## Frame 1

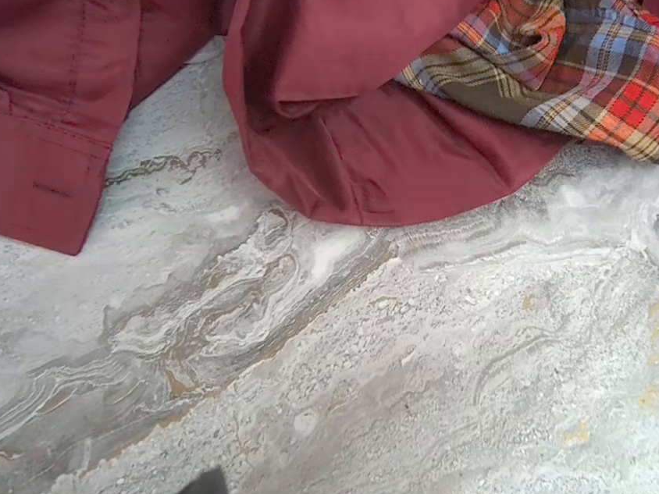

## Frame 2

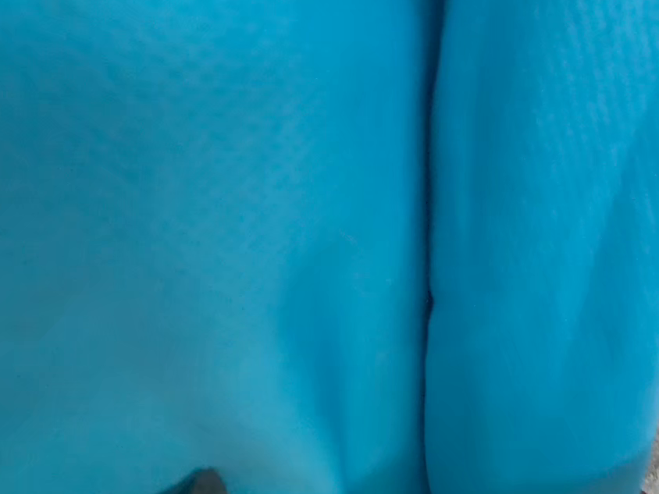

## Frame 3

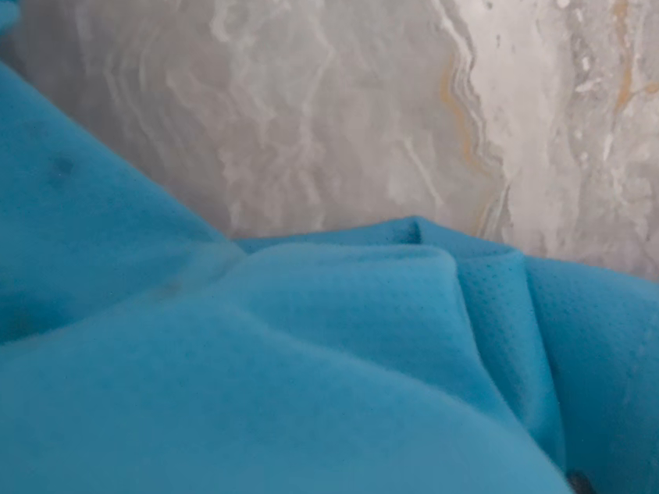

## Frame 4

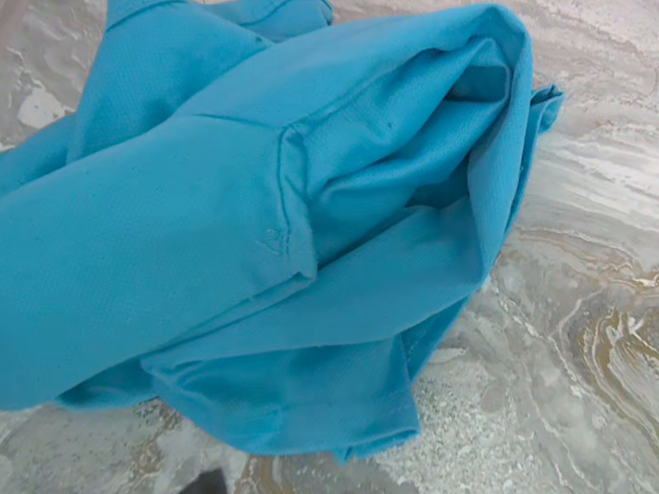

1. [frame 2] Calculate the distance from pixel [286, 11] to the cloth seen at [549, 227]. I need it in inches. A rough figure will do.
2
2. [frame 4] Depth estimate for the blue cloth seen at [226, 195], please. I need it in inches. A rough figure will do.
8
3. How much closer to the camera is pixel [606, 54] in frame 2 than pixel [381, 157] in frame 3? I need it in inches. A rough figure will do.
2
